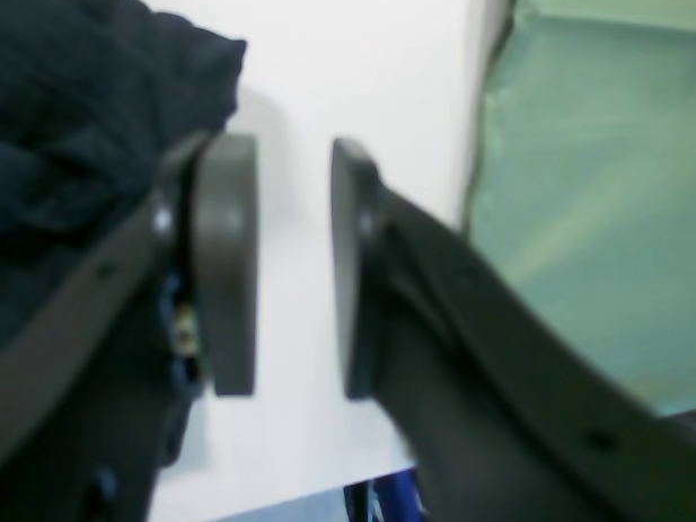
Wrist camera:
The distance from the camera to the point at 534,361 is 0.070 m.
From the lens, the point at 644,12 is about 0.300 m away.
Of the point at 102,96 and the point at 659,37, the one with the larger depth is the point at 659,37.
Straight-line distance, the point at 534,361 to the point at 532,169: 0.228 m.
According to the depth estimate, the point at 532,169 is 0.283 m from the camera.
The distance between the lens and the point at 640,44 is 0.308 m.
